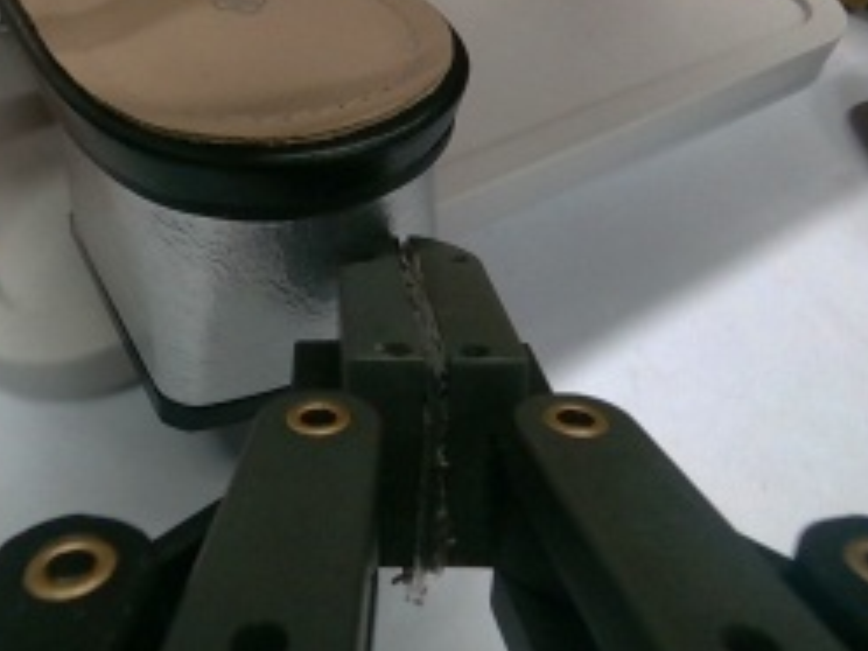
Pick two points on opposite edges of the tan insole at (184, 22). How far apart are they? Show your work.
Real span ~ 5.1 cm
Edges: (33, 22), (442, 22)
Span in pixels = 442 - 33 = 409 px
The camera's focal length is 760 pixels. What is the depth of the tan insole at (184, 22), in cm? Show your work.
Distance = focal length * real span / span in pixels = 760 * 5.1 / 409 = 9.5 cm
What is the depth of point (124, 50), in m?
0.089
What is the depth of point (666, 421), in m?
0.140
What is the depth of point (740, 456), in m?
0.136
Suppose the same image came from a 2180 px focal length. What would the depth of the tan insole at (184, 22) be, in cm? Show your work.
Distance = focal length * real span / span in pixels = 2180 * 5.1 / 409 = 27.2 cm
